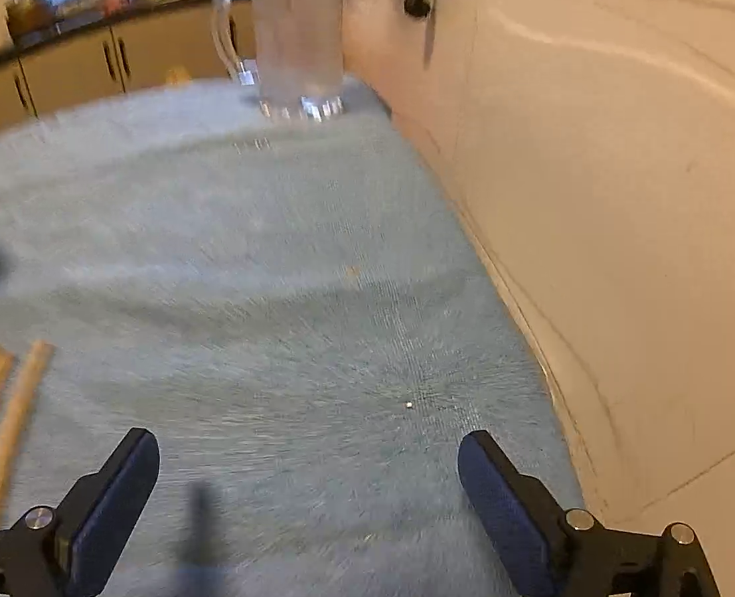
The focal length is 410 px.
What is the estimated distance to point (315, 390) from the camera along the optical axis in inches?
6.04

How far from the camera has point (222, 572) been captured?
10.2 centimetres

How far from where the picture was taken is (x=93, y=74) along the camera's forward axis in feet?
3.197

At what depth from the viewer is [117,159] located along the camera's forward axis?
27.2 cm

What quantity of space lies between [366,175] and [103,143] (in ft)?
0.802

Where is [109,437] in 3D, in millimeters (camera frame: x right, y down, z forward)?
(-97, 53, 127)

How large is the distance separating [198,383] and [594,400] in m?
0.287

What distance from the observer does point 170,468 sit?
124 mm

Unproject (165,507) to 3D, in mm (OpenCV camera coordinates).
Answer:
(-67, 72, 114)

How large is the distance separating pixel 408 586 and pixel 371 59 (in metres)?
0.882

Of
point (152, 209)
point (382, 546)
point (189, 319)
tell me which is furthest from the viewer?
point (152, 209)

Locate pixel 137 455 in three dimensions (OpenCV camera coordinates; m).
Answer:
(-0.057, 0.040, 0.086)

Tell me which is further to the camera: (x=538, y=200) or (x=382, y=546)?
(x=538, y=200)

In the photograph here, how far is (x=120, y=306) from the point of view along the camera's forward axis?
0.560ft

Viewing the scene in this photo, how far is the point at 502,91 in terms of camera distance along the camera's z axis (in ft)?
1.168

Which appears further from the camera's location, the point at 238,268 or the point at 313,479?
the point at 238,268

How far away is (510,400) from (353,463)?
0.070 metres

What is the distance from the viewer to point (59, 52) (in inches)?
33.99

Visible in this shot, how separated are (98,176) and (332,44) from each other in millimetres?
221

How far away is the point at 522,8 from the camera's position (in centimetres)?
28.2

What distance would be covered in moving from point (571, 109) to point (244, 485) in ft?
1.079

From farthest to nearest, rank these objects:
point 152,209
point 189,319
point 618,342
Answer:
point 618,342, point 152,209, point 189,319

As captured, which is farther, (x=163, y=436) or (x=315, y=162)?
(x=315, y=162)
